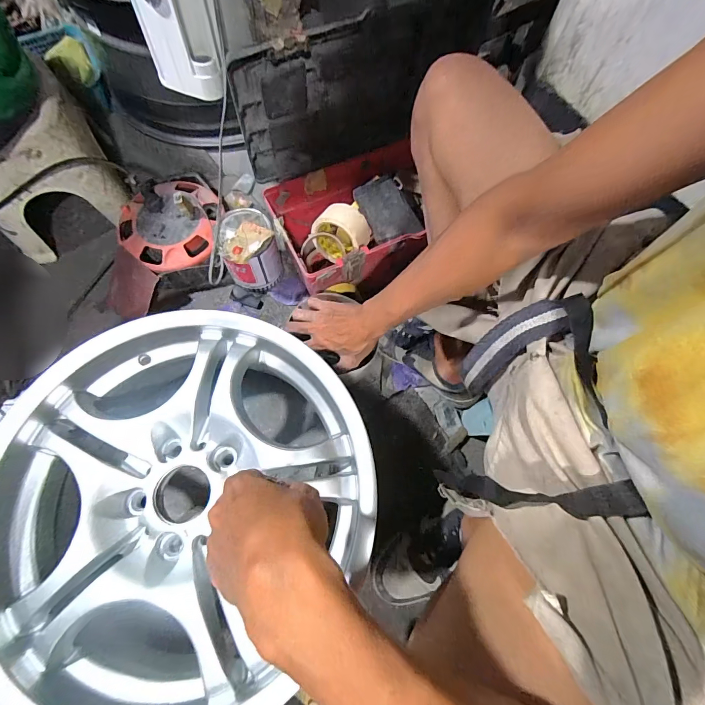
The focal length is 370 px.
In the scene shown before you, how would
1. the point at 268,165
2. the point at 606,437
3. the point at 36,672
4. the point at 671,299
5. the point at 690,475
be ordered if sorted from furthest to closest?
1. the point at 268,165
2. the point at 36,672
3. the point at 606,437
4. the point at 671,299
5. the point at 690,475

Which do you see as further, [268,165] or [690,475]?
[268,165]

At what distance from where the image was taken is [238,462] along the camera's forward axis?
1.491 feet

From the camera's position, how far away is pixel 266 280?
0.70 meters

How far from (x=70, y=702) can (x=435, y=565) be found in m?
0.44

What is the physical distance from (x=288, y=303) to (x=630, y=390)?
589 mm

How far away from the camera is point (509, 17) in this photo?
0.73m

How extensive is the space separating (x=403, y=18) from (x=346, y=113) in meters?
0.15

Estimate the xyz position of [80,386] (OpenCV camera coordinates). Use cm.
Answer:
(-36.1, 4.5, 48.5)

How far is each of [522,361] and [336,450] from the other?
239mm

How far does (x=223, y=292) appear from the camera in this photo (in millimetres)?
717

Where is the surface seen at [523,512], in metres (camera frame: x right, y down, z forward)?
(0.162, 0.151, 0.346)

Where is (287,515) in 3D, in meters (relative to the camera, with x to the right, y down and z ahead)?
(-0.038, 0.095, 0.214)

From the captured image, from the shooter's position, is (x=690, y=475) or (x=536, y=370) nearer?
(x=690, y=475)

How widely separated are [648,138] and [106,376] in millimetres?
612

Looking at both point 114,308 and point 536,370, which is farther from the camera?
point 114,308

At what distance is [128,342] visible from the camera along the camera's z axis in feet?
1.60

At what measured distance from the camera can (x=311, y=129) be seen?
600 mm

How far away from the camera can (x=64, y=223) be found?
74.8 centimetres

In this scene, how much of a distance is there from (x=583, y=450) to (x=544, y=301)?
144 mm

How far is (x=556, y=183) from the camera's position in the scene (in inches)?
11.35

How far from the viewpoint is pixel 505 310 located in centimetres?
43.7

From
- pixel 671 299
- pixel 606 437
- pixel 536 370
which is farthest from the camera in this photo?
pixel 536 370
